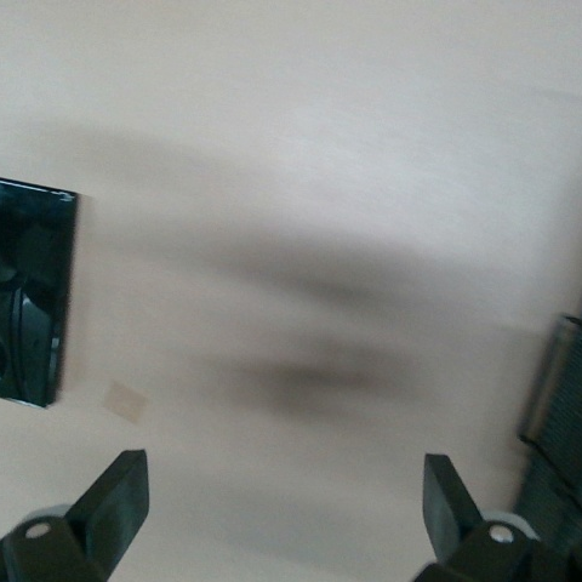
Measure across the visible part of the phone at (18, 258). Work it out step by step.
True span ≈ 16.0 cm
Opposite edges: (6, 398), (26, 183)
Apparent span = √((26 - 6)² + (398 - 183)²) = 216 px
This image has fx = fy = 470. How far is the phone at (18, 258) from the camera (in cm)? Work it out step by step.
Depth = focal length × true span / apparent span = 470 × 16.0 / 216 = 34.8 cm
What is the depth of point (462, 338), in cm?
31.5
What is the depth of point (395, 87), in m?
0.292
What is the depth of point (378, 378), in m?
0.325
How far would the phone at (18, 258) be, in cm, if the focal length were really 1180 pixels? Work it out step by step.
Depth = focal length × true span / apparent span = 1180 × 16.0 / 216 = 87.4 cm
